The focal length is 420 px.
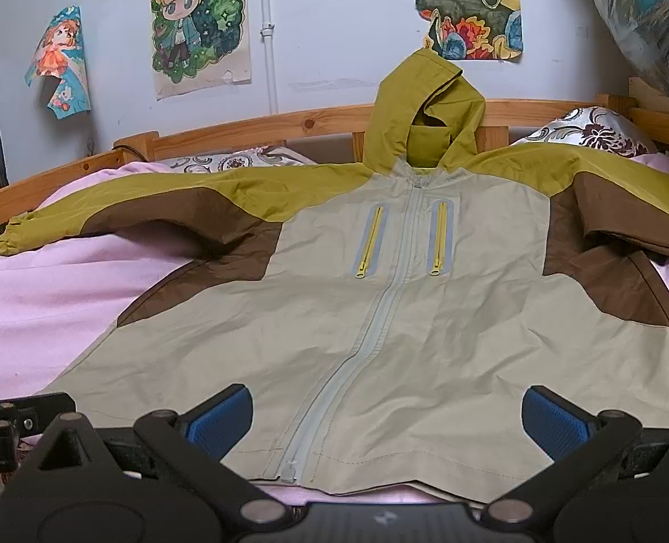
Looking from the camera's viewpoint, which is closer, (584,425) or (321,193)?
(584,425)

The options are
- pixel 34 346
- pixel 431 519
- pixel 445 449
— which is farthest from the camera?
pixel 34 346

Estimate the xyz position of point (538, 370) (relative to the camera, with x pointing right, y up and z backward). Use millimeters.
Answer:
(142, -70, -267)

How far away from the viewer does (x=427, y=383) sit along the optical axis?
0.29m

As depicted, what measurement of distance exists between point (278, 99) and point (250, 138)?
119mm

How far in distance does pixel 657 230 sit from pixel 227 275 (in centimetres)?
50.3

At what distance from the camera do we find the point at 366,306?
1.295 feet

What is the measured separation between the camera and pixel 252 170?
730mm

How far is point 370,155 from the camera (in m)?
0.75

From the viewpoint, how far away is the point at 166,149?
0.89 m

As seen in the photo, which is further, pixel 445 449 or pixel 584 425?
pixel 445 449

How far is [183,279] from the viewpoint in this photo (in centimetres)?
51.8

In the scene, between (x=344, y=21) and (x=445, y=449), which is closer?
(x=445, y=449)

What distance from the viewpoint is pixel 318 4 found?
0.79 metres

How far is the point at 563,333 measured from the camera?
292 mm

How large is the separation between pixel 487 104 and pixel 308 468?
724mm

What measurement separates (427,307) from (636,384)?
198mm

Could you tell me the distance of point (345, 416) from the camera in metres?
0.27

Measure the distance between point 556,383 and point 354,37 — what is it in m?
0.80

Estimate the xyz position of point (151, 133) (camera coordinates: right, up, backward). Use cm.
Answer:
(-44.6, 32.8, -91.5)

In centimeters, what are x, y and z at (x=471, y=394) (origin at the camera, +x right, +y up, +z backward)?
(9.0, -8.3, -26.5)

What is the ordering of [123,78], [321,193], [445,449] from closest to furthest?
[445,449]
[321,193]
[123,78]

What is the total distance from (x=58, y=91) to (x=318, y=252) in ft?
2.62
